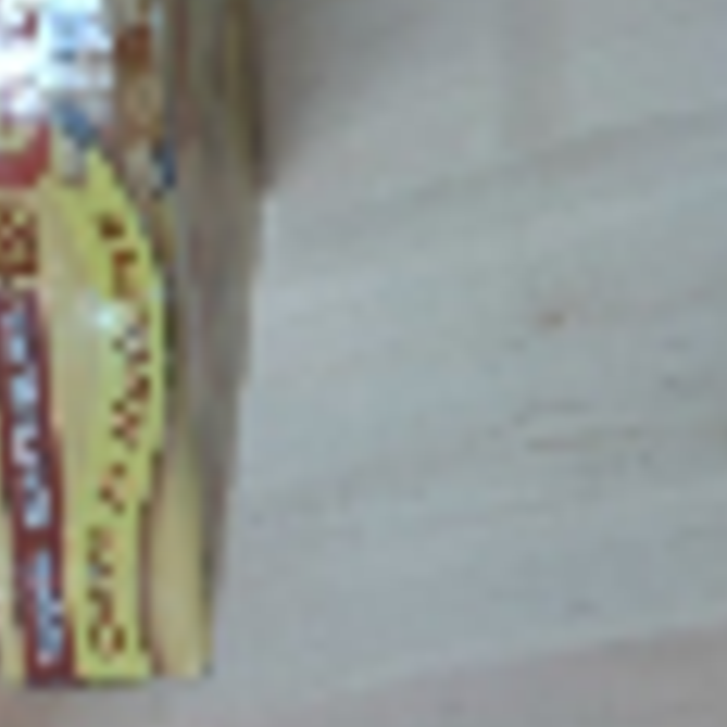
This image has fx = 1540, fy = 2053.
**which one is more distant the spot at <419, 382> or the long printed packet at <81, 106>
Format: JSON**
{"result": "spot at <419, 382>"}

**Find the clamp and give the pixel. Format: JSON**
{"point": null}

